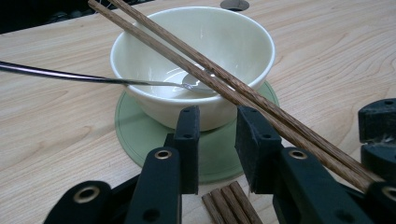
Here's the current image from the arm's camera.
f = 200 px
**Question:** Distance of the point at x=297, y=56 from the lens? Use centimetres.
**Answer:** 28.0 centimeters

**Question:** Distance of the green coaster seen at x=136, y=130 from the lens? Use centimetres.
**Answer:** 20.1 centimeters

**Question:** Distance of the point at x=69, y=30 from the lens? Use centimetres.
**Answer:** 35.8 centimeters

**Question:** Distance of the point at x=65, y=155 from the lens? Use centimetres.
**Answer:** 17.4 centimeters

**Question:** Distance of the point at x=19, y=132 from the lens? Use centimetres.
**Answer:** 17.9 centimeters

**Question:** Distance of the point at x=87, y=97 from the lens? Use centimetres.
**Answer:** 23.7 centimeters

